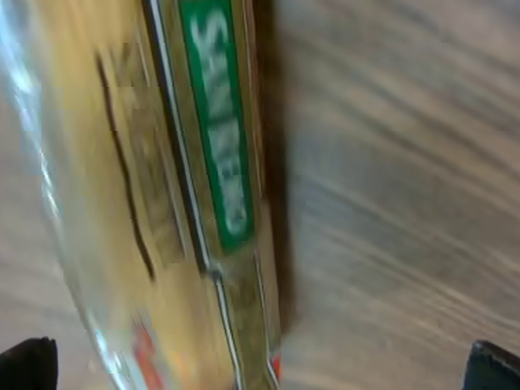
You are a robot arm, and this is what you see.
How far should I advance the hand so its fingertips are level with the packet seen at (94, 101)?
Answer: 0.9 in
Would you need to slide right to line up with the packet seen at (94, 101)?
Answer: no
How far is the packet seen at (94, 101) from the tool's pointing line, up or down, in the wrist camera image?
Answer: 2.0 in up
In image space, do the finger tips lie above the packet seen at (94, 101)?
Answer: no
